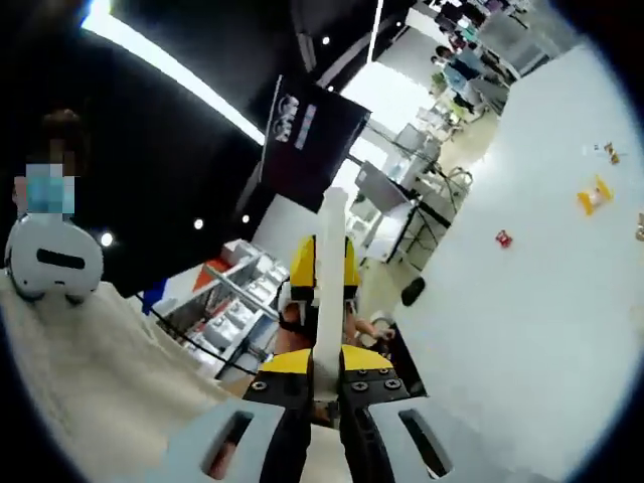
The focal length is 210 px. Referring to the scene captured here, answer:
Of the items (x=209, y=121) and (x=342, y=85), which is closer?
(x=209, y=121)

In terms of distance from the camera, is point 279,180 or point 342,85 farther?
point 342,85

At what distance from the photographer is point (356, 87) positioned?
12.906 feet

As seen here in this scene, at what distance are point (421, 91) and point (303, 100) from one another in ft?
16.544

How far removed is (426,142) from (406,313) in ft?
7.890

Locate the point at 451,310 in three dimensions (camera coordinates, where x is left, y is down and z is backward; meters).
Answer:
(-0.279, 0.137, -0.402)

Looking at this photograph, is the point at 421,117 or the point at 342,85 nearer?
the point at 421,117

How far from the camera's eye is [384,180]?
761mm

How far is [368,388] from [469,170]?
2.959 metres

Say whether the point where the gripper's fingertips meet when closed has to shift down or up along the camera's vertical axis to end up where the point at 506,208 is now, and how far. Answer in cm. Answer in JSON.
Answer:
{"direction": "up", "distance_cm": 15.1}

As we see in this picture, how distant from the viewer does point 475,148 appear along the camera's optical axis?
220.8 centimetres

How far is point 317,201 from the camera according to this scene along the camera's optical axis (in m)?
1.023

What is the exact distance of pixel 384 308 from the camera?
247.6 centimetres

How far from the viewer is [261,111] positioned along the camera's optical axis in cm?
273.3

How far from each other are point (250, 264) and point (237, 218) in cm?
154.7

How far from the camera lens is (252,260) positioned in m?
2.942

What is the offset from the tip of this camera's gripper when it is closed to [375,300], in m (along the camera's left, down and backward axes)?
(-0.693, 0.676, -2.780)

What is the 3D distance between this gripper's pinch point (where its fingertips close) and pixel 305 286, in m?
0.072

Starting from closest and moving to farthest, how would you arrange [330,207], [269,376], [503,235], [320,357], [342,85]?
[269,376], [320,357], [330,207], [503,235], [342,85]

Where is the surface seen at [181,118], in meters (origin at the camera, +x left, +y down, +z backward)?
(1.531, -1.386, -1.546)

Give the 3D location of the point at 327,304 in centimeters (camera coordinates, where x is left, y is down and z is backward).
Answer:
(-0.1, 3.2, -11.9)

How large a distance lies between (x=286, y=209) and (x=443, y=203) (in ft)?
10.752

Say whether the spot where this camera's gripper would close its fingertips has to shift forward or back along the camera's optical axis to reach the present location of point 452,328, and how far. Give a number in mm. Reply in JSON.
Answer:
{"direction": "forward", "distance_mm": 238}

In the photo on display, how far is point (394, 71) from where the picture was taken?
3.666 m

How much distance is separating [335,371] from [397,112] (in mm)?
5256

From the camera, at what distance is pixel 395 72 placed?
366.9cm

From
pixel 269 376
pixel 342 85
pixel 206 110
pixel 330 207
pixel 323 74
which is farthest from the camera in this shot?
pixel 342 85
